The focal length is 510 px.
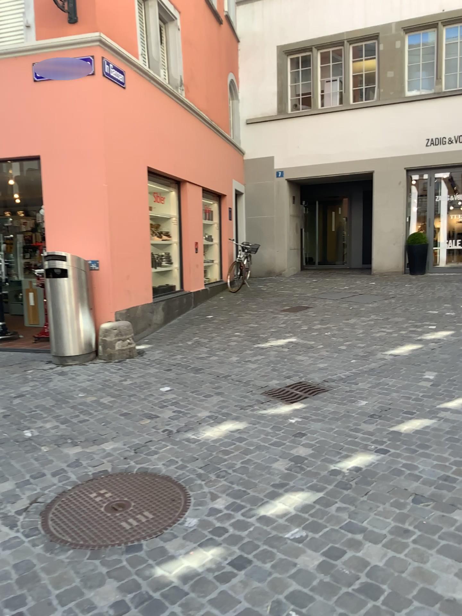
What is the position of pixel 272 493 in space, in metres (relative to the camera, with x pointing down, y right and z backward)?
(0.98, 0.21, -2.68)

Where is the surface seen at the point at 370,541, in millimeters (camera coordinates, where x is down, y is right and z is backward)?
(1017, 599, -2215)

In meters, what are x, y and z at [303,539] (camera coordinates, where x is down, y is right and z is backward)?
(1.03, 0.31, -2.26)

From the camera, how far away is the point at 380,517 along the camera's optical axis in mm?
2396

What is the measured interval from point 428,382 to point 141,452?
8.16 feet

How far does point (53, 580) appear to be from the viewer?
210 centimetres

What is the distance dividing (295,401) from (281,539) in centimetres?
191

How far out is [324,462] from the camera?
3014 millimetres

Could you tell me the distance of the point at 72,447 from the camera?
3.44 meters

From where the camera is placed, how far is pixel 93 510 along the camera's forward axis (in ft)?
8.63

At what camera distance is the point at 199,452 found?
3262 millimetres

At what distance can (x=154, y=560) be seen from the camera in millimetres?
2186

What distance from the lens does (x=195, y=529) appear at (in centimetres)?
240

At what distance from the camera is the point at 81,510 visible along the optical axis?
8.63 feet

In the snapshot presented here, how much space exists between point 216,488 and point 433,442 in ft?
4.63
